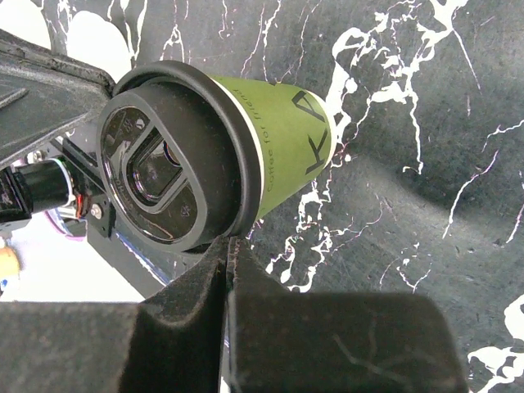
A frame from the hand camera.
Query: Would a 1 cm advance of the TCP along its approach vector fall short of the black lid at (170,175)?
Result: Yes
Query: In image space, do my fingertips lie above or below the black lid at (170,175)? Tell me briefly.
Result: In the 2D image, the fingertips are below the black lid at (170,175).
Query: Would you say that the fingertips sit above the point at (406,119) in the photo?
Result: No
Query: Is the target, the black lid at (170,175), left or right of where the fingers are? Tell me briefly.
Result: left
